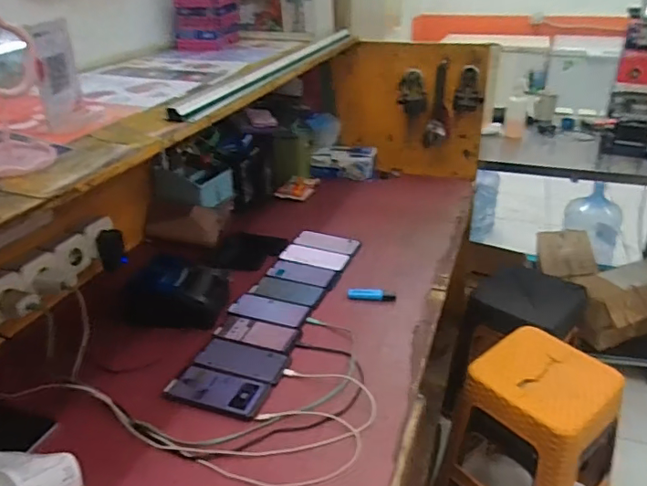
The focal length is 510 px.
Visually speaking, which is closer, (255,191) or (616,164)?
(255,191)

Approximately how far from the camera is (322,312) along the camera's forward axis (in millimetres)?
1100

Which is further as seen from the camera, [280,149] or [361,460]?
[280,149]

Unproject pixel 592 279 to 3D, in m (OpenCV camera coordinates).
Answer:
(1.001, 0.137, 1.869)

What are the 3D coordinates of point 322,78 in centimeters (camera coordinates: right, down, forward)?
(-0.2, -55.3, 173.0)

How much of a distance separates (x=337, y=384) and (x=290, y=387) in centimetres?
8.1

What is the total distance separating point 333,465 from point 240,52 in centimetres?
113.7

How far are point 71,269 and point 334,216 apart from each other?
0.720 metres

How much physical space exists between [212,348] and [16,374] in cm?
32.9

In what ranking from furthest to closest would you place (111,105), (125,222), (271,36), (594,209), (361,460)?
1. (594,209)
2. (271,36)
3. (125,222)
4. (111,105)
5. (361,460)

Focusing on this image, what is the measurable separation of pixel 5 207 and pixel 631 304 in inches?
74.02

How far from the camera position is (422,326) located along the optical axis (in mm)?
1036

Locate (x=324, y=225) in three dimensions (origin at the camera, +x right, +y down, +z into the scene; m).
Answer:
(0.004, -0.052, 1.513)

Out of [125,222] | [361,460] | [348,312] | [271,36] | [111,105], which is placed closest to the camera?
[361,460]

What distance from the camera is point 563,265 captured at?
2159mm

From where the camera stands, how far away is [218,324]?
1071mm

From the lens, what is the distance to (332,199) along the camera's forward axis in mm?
1651

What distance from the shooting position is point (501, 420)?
1186 millimetres

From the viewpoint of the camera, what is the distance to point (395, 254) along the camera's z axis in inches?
51.48

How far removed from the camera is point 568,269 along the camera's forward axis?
206.4cm

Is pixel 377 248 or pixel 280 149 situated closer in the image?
pixel 377 248

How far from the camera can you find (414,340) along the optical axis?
3.276 ft

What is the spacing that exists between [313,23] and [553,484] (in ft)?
4.616
